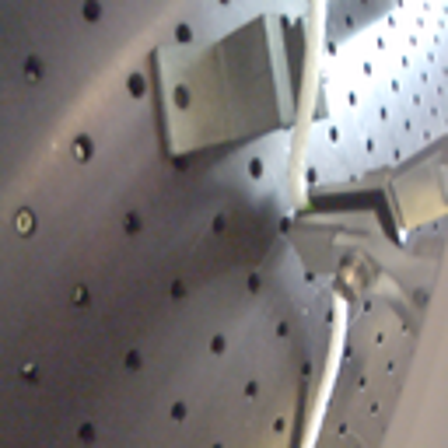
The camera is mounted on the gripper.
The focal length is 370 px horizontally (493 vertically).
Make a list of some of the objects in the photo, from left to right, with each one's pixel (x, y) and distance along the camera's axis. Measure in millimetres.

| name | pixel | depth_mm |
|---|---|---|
| metal angle bracket | [243, 85] | 126 |
| white cable | [302, 131] | 128 |
| white cable | [316, 418] | 166 |

